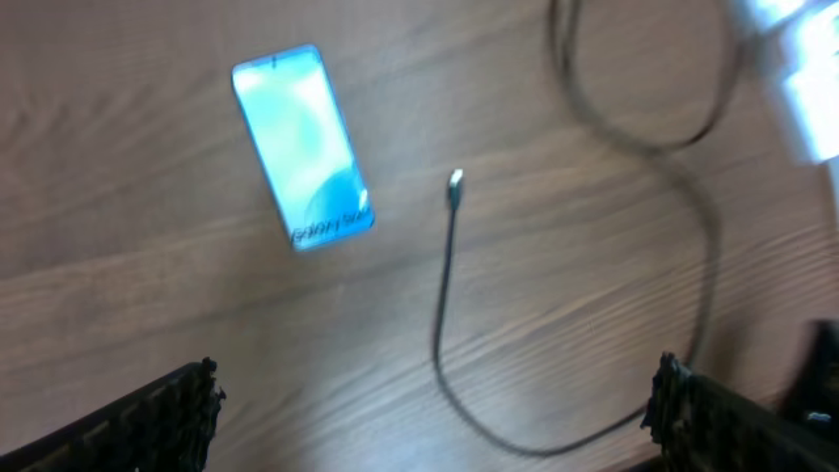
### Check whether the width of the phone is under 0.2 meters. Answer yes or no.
Yes

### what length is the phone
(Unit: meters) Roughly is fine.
0.16

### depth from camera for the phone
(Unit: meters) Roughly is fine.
0.35

